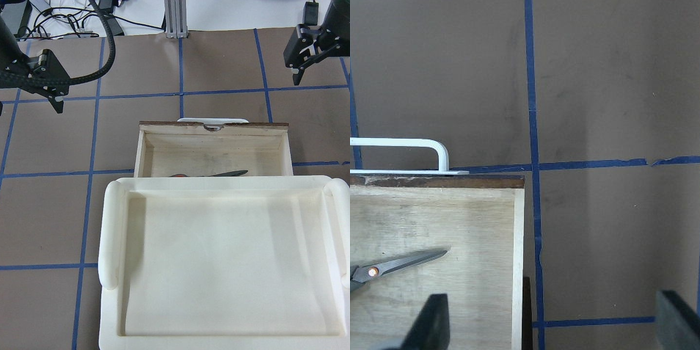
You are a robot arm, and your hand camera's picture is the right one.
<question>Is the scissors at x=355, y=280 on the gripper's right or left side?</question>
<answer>left</answer>
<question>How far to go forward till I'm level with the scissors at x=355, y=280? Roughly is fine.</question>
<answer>7 in</answer>
